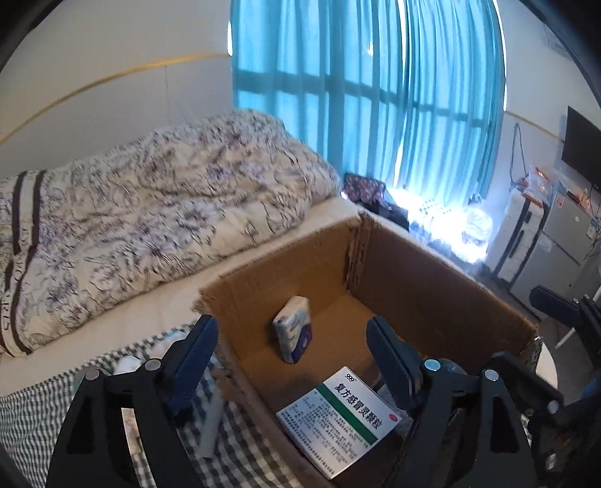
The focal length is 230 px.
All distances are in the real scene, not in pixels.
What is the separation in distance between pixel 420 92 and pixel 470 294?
221.5cm

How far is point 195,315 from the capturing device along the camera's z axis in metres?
0.359

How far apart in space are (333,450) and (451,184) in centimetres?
218.9

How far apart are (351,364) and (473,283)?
0.615 ft

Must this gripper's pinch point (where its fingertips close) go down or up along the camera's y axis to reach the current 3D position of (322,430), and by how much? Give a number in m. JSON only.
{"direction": "down", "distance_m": 0.101}

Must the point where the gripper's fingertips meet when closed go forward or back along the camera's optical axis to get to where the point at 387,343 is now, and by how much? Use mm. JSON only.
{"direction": "back", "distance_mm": 44}

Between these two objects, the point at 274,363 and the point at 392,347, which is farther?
the point at 274,363

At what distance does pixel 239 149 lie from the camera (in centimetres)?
58.2

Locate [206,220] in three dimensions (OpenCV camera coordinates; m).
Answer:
(-0.171, -0.074, 0.438)

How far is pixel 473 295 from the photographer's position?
0.617ft

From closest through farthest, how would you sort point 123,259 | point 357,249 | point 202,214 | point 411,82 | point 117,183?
point 357,249 < point 123,259 < point 202,214 < point 117,183 < point 411,82

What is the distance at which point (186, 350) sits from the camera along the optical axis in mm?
78

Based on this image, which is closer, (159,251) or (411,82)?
(159,251)

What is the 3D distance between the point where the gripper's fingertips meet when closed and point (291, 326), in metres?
0.135

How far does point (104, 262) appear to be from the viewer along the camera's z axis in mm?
348

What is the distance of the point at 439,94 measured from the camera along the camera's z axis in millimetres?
1317

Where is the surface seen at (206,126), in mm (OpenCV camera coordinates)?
(-266, -409, 603)

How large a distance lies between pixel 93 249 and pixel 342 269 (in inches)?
20.18

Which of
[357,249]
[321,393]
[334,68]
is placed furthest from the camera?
[334,68]

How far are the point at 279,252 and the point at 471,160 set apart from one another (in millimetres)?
2036

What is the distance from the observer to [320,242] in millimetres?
263

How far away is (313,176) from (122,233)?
456 mm

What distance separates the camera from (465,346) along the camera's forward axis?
0.211 m

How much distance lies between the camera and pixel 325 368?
281mm

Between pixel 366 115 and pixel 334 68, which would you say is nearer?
pixel 334 68

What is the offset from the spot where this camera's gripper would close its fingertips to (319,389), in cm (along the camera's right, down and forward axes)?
(2.4, 7.9, 4.5)

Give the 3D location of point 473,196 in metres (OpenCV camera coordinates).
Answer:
(1.444, -0.491, 1.381)
